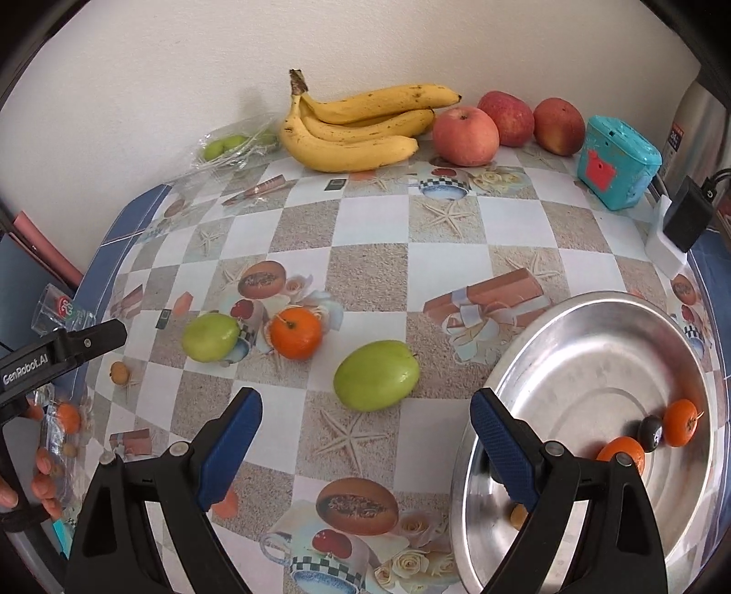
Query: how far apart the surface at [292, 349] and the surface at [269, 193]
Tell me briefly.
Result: Approximately 22.1 cm.
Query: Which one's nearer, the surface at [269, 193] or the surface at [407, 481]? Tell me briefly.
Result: The surface at [407, 481], it seems.
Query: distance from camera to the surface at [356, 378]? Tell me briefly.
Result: I'd say 15.3 cm.
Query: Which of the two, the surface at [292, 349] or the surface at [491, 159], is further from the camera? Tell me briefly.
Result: It's the surface at [491, 159].
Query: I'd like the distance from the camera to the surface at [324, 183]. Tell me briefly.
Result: Looks like 28.8 cm.
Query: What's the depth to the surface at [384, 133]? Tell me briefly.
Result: Somewhere near 27.2 cm.
